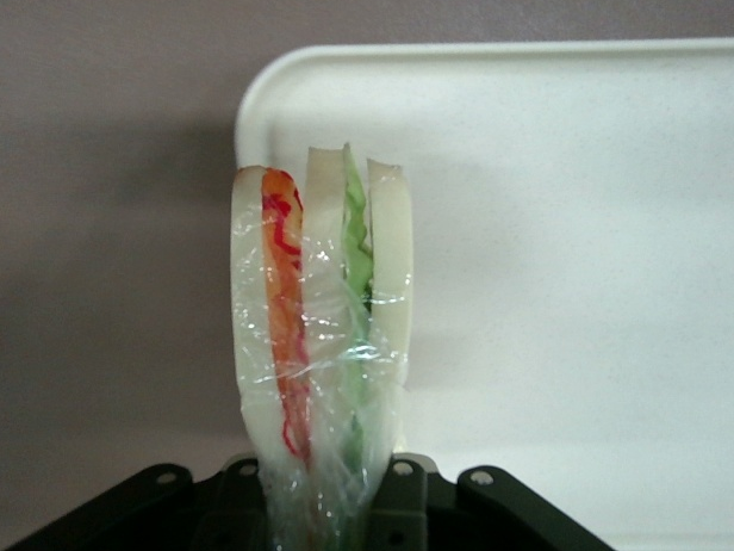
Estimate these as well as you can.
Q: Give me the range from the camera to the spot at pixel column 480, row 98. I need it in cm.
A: ~17.6 cm.
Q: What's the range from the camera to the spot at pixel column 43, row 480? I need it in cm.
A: ~25.0 cm.
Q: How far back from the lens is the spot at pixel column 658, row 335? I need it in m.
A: ~0.209 m.
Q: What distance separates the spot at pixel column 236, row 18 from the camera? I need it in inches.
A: ~6.7 in.
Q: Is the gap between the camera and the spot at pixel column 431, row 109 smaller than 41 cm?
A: Yes.
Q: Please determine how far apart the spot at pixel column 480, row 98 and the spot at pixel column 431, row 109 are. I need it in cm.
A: ~1.9 cm.
